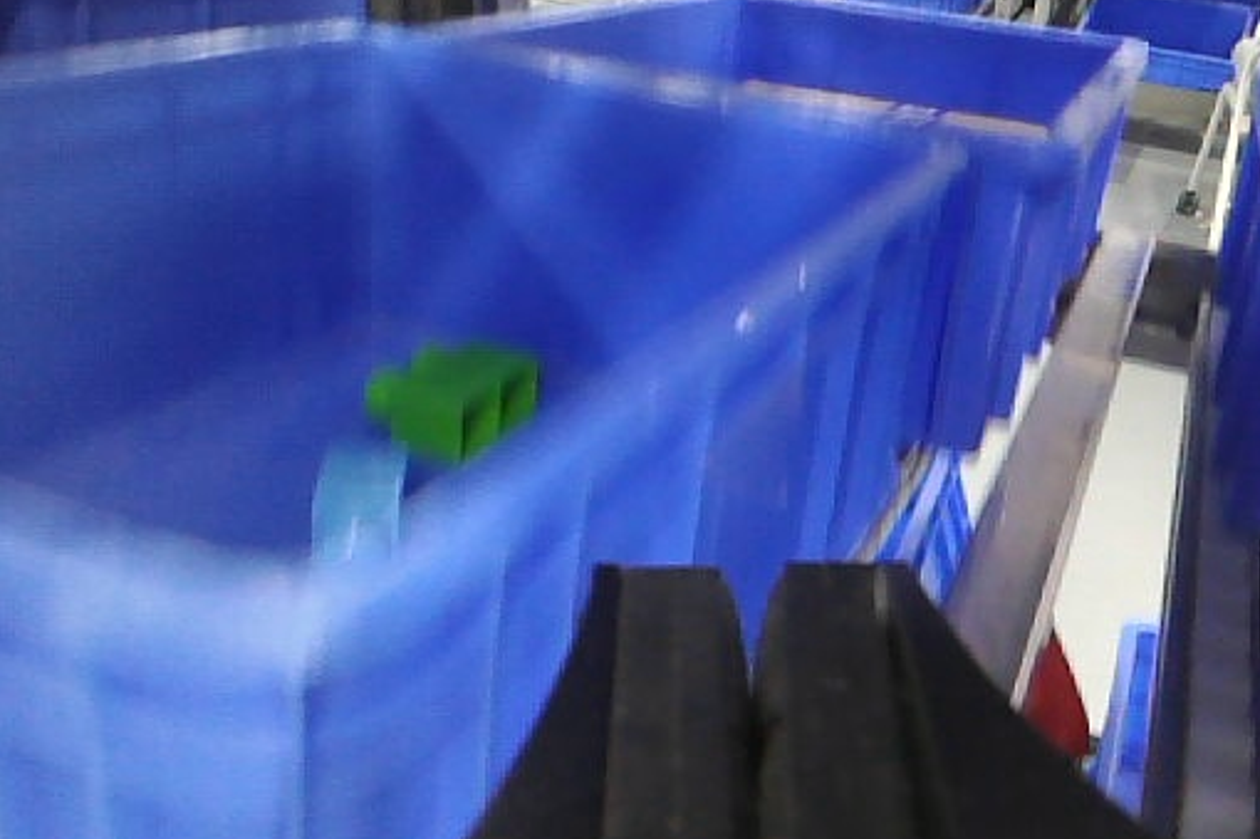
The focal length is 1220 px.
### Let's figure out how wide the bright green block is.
7.7 cm.

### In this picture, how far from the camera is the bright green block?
53.8 cm.

